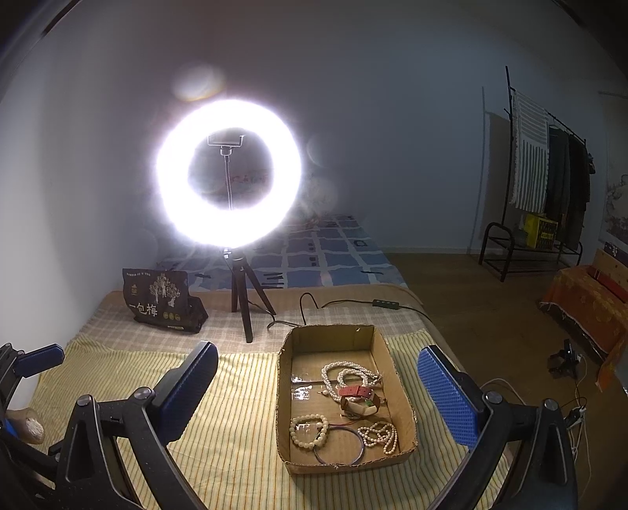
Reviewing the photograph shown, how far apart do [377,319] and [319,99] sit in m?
1.539

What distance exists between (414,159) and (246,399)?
1.822 meters

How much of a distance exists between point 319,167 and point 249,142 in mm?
1327

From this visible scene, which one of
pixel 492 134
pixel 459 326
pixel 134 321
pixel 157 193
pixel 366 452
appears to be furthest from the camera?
pixel 492 134

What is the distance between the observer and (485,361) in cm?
80.2

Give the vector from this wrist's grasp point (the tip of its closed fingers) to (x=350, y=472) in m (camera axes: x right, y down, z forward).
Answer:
(0.045, 0.231, 0.111)

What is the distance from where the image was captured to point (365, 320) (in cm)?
55.7

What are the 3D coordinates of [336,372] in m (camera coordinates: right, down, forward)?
(0.037, 0.177, 0.406)

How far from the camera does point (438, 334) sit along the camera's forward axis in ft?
1.706

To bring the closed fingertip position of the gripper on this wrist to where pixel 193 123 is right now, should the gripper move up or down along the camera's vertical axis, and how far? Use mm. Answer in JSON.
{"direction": "up", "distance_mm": 293}

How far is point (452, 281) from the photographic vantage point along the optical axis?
1451 millimetres

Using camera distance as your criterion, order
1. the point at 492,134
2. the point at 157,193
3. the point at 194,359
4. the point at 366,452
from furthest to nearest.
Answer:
the point at 492,134
the point at 157,193
the point at 366,452
the point at 194,359

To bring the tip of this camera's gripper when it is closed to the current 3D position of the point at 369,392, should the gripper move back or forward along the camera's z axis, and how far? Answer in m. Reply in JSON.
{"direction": "forward", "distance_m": 0.176}

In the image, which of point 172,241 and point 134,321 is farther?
point 172,241

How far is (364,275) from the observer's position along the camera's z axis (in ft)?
2.652

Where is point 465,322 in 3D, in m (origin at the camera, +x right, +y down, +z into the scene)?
(0.772, 0.257, 1.057)

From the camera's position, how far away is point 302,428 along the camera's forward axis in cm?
30.2

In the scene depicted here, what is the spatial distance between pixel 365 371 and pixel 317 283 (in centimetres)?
39.6

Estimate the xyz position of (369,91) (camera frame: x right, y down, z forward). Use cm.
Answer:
(38.0, -128.6, 133.4)

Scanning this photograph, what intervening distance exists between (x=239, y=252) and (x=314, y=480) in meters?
0.435

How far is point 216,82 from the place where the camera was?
4.012 ft

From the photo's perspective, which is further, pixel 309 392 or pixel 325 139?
pixel 325 139

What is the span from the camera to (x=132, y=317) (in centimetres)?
52.5

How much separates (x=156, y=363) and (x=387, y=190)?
1732 mm

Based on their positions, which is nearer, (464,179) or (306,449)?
(306,449)

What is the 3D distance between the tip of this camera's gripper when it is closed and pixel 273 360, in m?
0.349

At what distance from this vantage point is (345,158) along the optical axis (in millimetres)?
1562
